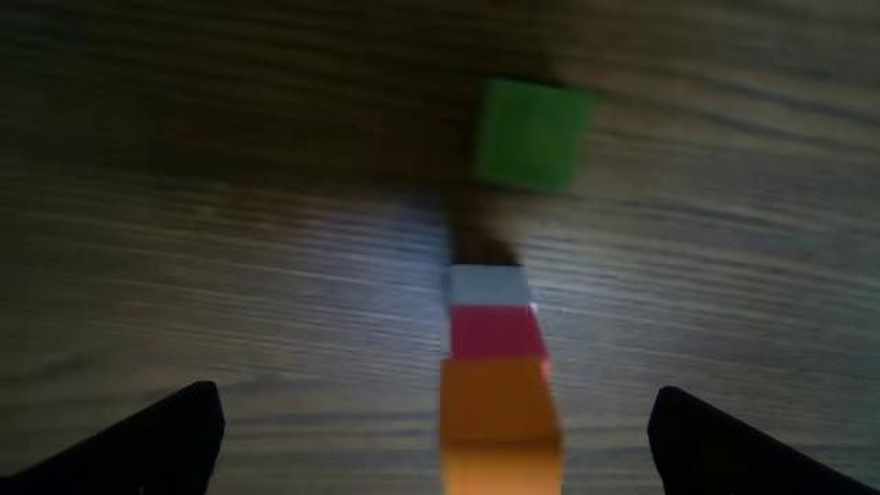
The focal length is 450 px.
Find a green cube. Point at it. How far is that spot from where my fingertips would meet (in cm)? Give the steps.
Where the fingertips would meet: pixel (431, 413), depth ≈ 9.6 cm
Green cube: pixel (536, 116), depth ≈ 11.6 cm
Forward = object depth − fingertip depth = 11.6 − 9.6 = 2.0 cm
Right of the fingertips ≈ 2.7 cm
Down from the fingertips ≈ -7.0 cm
Straight-line distance = √(forward² + right² + down²) = √(2.0² + 2.7² + (-7.0)²) = 7.8 cm
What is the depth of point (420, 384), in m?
0.181
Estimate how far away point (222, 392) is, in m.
0.186
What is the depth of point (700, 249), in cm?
15.6
